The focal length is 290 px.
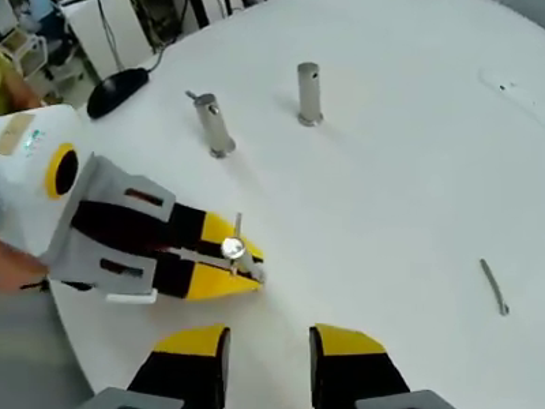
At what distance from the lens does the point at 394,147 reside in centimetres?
25.7

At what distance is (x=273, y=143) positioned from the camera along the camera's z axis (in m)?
0.278

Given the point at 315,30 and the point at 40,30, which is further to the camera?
the point at 40,30

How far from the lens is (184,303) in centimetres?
20.6

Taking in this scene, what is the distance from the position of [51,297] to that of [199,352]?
254mm

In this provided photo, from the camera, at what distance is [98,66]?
1.566 m

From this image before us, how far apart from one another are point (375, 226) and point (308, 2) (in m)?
0.499

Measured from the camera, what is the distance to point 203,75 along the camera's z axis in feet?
1.196

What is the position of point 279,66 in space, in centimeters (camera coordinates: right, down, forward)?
(1.1, -18.3, 35.2)

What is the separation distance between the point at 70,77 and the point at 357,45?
2943 millimetres

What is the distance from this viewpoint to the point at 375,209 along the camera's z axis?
22.7 cm

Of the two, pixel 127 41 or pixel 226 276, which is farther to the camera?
pixel 127 41

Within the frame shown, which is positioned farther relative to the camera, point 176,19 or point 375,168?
point 176,19

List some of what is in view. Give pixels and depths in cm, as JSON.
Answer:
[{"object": "loose cotter pin", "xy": [495, 286], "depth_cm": 17.4}]

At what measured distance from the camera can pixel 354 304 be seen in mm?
190

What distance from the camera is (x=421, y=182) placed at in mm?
234

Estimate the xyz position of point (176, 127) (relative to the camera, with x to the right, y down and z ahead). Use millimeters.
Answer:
(-110, -89, 312)

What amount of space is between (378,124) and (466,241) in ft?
0.479
